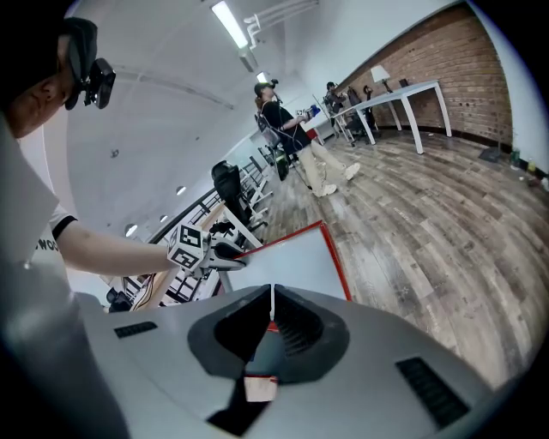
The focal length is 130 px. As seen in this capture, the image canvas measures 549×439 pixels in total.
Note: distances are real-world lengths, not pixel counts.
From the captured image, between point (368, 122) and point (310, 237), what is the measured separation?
309.4cm

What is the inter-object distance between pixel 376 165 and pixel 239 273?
1984 millimetres

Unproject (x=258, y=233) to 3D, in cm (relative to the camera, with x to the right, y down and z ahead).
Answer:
(-23.4, 18.6, 201.8)

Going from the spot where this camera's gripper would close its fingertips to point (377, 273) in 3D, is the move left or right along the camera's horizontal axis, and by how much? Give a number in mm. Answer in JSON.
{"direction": "right", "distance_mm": 622}

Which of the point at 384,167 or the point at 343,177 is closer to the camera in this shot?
the point at 384,167

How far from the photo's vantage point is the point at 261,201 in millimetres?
3412

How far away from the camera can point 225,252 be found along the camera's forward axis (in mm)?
366

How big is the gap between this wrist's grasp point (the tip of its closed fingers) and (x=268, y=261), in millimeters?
214

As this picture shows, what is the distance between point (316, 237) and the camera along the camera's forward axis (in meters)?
0.253

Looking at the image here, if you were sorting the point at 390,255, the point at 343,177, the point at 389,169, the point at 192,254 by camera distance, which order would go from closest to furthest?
the point at 192,254, the point at 390,255, the point at 389,169, the point at 343,177

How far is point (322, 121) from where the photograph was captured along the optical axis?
408.6 centimetres

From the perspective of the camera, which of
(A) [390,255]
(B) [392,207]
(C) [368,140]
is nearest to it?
(A) [390,255]

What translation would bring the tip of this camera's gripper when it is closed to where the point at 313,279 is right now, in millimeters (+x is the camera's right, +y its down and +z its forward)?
(89, 66, 140)

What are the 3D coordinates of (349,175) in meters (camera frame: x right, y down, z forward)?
(0.995, -0.610, 1.505)

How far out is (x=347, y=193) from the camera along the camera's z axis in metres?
1.358

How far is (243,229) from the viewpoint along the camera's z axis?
1.311m

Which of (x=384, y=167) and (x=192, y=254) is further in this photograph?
(x=384, y=167)

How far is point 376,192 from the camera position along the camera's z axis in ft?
3.512

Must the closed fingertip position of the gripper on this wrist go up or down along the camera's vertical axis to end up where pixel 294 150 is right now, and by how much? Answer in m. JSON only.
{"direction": "up", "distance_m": 0.876}

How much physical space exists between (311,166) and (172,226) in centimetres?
192.6

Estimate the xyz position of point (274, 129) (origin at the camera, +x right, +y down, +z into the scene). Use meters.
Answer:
(0.016, -1.026, 1.253)

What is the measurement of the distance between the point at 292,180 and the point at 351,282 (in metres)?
2.732

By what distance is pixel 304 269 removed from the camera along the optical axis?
0.859ft

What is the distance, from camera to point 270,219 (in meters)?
2.128

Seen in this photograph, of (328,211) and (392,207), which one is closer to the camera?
(392,207)

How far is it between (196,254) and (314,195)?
1.803 metres

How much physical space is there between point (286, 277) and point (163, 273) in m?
0.629
